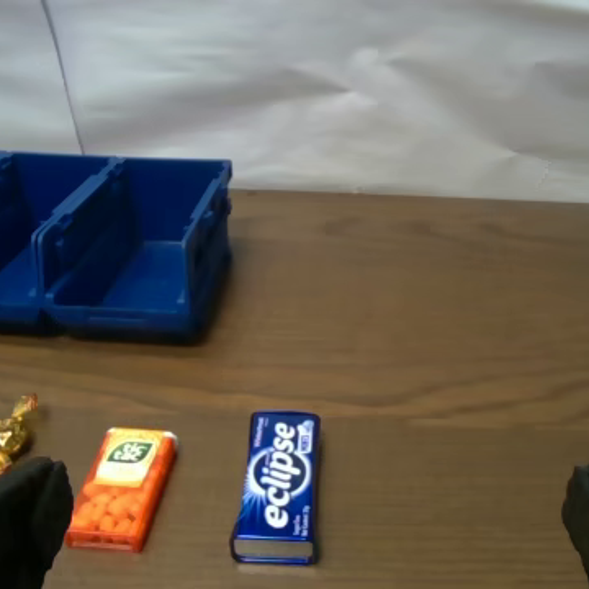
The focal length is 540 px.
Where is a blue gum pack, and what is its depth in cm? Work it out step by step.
Pixel: (277, 486)
Edge pixels: (244, 487), (316, 489)
Span in pixels = √((316 - 244)² + (489 - 487)²) = 72 px
True span ≈ 3.5 cm
Depth = focal length × true span / span in pixels = 540 × 3.5 / 72 = 26.2 cm
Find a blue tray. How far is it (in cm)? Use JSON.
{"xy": [15, 246], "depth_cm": 46.7}
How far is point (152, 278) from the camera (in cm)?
44.5
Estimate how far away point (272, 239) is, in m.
0.516
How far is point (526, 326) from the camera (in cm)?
41.1
